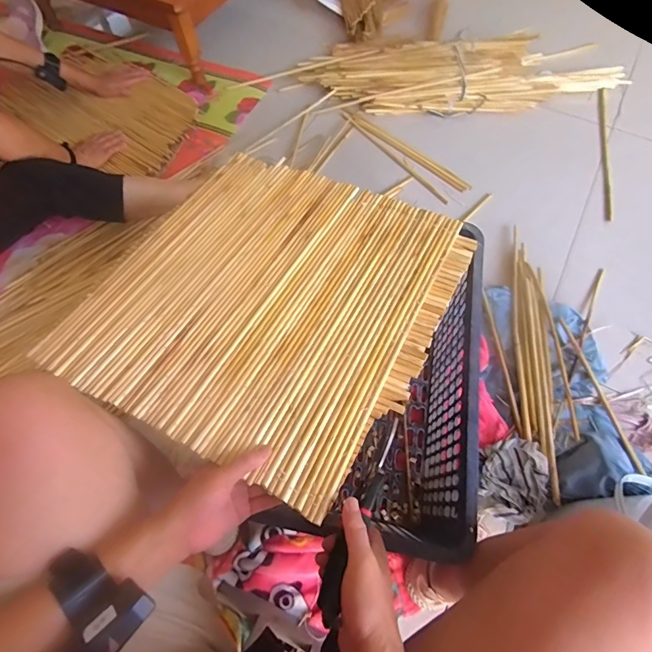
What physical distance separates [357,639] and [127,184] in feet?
3.164

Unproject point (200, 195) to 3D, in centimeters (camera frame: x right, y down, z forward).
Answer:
(-21.5, -22.4, 66.9)

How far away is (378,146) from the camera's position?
113.7 centimetres

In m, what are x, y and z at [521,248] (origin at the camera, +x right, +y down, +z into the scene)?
(0.476, -0.188, 0.950)

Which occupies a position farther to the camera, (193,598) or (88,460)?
(193,598)

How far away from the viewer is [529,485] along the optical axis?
678 mm

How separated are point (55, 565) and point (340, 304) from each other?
40.6 cm

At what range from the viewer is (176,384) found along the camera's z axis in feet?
1.573

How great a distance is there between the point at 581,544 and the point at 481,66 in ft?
4.184

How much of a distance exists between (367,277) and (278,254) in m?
0.140

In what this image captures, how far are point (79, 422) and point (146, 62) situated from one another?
1.386 meters

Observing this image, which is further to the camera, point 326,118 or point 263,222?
point 326,118

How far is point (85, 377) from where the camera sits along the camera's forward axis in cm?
48.4

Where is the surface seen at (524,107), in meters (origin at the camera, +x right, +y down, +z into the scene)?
(0.609, -0.672, 1.197)

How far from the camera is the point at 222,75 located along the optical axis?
4.104 feet

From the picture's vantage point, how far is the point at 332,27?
1.571 m

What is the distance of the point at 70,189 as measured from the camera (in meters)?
0.901

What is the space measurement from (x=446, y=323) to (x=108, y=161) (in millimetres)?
1018

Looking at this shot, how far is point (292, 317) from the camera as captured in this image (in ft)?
1.746

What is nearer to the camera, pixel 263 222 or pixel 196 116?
pixel 263 222

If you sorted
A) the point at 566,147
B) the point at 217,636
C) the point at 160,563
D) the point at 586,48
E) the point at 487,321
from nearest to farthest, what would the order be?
the point at 160,563 < the point at 217,636 < the point at 487,321 < the point at 566,147 < the point at 586,48

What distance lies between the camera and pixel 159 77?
1245 mm

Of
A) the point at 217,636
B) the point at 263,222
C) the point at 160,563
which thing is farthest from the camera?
the point at 263,222
